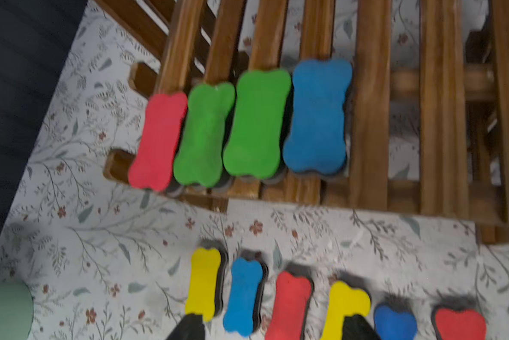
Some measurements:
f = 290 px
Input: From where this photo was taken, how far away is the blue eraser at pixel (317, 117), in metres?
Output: 0.179 metres
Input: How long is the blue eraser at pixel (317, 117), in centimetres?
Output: 6.9 centimetres
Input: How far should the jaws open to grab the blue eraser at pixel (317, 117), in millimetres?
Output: 33 millimetres
